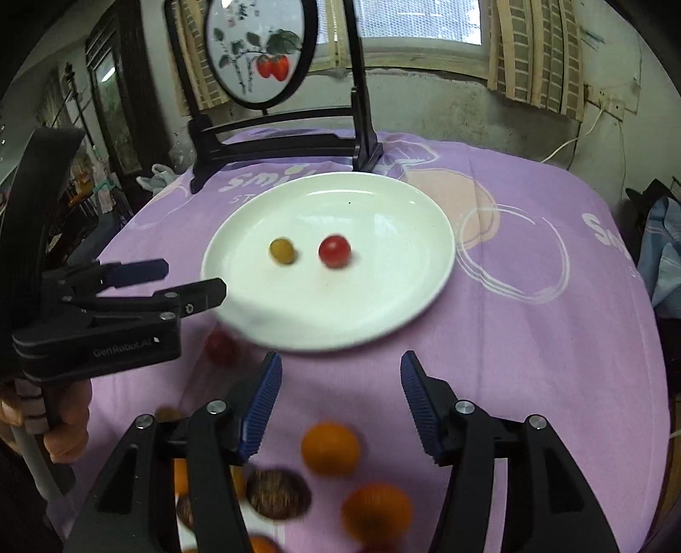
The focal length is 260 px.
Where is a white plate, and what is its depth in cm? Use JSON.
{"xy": [404, 297], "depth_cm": 21.6}
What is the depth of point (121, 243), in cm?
36.1
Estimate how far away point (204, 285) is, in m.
0.14
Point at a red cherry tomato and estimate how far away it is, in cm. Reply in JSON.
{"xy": [335, 250], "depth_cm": 23.7}
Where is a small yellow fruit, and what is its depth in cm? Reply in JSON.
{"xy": [282, 250], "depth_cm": 25.5}
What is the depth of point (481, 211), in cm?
27.9
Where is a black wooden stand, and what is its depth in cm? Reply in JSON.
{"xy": [290, 144], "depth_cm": 39.7}
